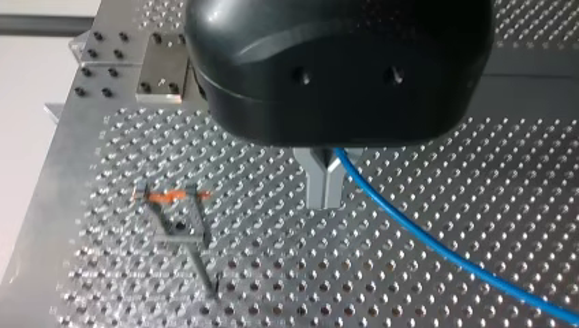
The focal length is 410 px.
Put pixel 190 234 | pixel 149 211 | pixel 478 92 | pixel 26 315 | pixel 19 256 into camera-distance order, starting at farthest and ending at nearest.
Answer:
pixel 478 92 > pixel 19 256 > pixel 26 315 > pixel 190 234 > pixel 149 211

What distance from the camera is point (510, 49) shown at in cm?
52.3

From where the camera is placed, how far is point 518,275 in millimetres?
371

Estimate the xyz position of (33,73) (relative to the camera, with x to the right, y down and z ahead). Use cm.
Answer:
(-32.9, -13.1, 52.4)

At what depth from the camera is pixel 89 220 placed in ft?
1.250

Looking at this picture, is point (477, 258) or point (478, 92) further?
point (478, 92)

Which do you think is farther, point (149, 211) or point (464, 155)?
point (464, 155)

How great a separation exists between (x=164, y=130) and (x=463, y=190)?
312 mm

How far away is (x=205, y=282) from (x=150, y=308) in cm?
5.4

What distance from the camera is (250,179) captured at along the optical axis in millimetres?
412

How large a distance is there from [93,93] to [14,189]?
0.425 feet

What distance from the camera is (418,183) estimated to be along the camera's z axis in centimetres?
41.6

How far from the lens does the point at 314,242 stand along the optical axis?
1.243 feet

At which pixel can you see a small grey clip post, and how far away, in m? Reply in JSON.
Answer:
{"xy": [182, 238], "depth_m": 0.245}

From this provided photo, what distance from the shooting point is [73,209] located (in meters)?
0.386

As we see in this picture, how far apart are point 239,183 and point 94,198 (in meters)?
0.136

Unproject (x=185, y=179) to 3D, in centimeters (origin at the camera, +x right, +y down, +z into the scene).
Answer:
(-10.7, 0.3, 40.7)

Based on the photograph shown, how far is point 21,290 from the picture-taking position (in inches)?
13.64
